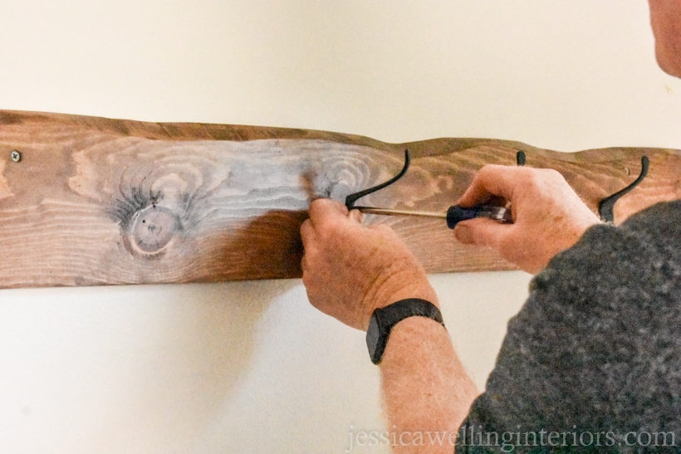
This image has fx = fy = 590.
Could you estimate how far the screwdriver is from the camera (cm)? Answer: Along the camera's viewing axis, the screwdriver is 59.4cm out.
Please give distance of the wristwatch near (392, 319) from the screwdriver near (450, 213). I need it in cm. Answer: In the real scene, the wristwatch near (392, 319) and the screwdriver near (450, 213) are separated by 13.1cm, point to point.
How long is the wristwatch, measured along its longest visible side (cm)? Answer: The real-world length of the wristwatch comes to approximately 6.8cm.
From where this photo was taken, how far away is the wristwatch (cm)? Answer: The photo places the wristwatch at a depth of 53.6cm.
